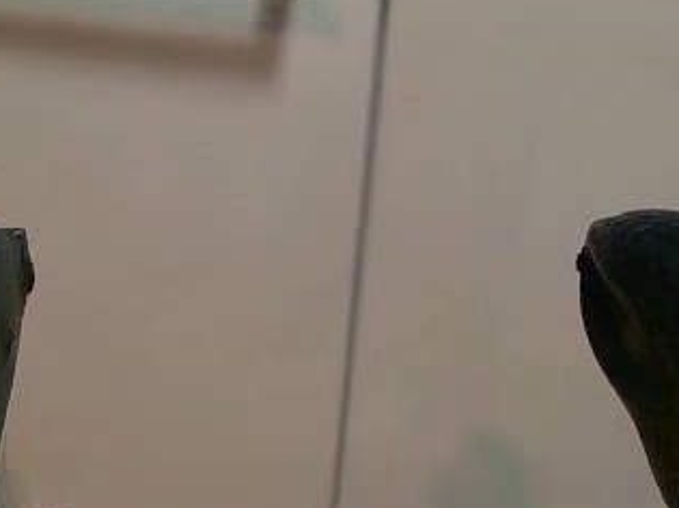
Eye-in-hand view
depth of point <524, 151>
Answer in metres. about 0.443 metres
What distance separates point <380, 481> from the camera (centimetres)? about 60.8 centimetres
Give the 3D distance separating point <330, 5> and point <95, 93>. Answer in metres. about 0.144 metres
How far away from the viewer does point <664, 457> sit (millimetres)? about 93 millimetres
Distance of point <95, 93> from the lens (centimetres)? about 46.7 centimetres
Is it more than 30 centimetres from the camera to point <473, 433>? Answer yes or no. yes
